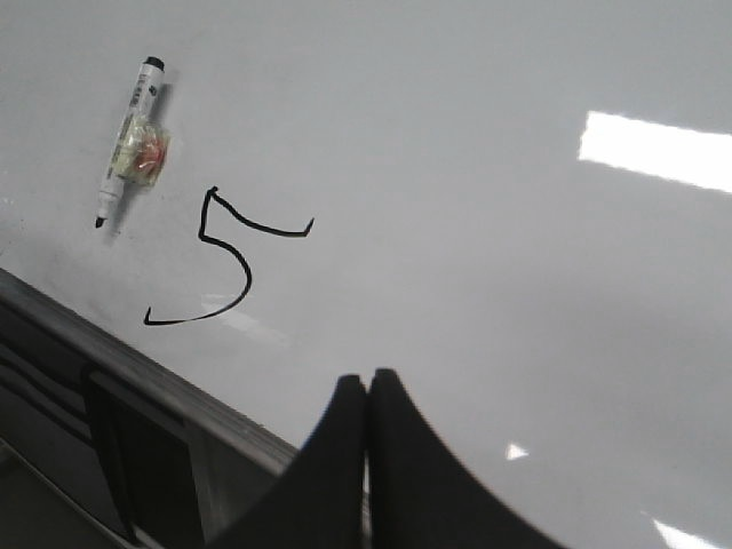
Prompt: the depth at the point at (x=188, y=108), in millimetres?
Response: 429 millimetres

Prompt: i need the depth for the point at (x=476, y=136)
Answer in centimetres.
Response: 33.7 centimetres

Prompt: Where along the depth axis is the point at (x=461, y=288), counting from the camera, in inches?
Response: 12.6 inches

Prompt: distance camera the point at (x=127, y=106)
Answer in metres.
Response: 0.452 metres

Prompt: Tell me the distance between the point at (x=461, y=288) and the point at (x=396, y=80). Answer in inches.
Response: 5.7 inches

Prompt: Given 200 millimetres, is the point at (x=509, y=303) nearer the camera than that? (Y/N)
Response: N

